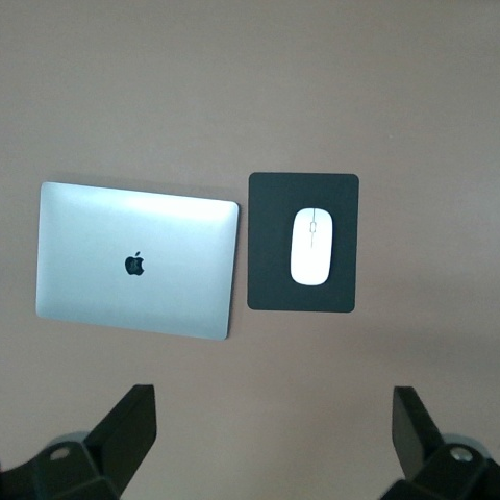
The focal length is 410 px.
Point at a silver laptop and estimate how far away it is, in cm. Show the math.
Location: (132, 259)
Edge pixels: (38, 250), (232, 271)
Size in the image = sqrt((232 - 38)^2 + (271 - 250)^2) = 195 px
Real size ≈ 30.3 cm
Distance from the camera = focal length * real size / size in the image = 410 * 30.3 / 195 = 63.7 cm
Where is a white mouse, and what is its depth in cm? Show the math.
Location: (313, 223)
Edge pixels: (308, 285), (315, 208)
Size in the image = sqrt((315 - 308)^2 + (285 - 208)^2) = 77 px
Real size ≈ 11.4 cm
Distance from the camera = focal length * real size / size in the image = 410 * 11.4 / 77 = 60.7 cm
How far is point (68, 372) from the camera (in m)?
0.64
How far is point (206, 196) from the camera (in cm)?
60.6
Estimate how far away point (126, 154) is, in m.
0.60
